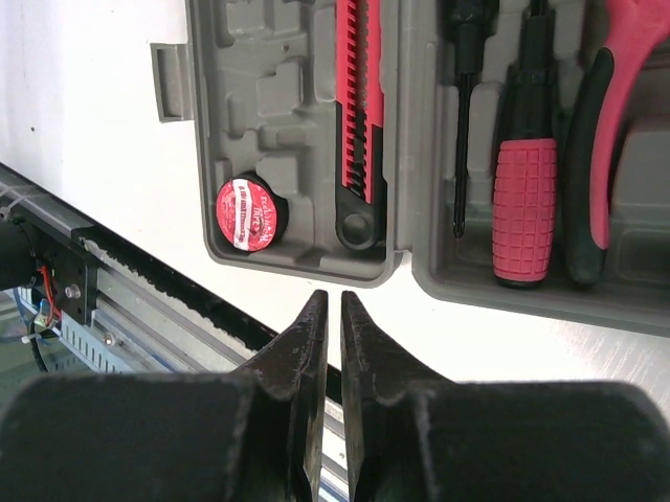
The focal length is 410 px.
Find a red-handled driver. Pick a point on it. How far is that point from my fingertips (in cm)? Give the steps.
Where the fingertips would meet: pixel (333, 297), depth ≈ 14.9 cm
Red-handled driver: pixel (525, 196), depth ≈ 15.2 cm
Ahead = object depth − fingertip depth = 15.2 − 14.9 = 0.3 cm
Right of the fingertips ≈ 7.2 cm
Down from the fingertips ≈ -3.7 cm
Straight-line distance = √(ahead² + right² + down²) = √(0.3² + 7.2² + (-3.7)²) = 8.1 cm
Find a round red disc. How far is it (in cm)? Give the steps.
Pixel: (245, 206)
Edges: (246, 179), (246, 250)
Size in pixels = 250 − 179 = 71 px
Real size ≈ 4.0 cm
Distance = focal length × real size / size in pixels = 410 × 4.0 / 71 = 23.1 cm
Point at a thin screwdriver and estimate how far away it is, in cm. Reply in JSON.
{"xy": [468, 18], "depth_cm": 15.3}
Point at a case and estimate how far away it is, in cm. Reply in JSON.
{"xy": [252, 75], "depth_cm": 22.2}
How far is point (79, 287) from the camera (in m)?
0.36
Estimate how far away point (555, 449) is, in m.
0.03
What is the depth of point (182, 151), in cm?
27.1
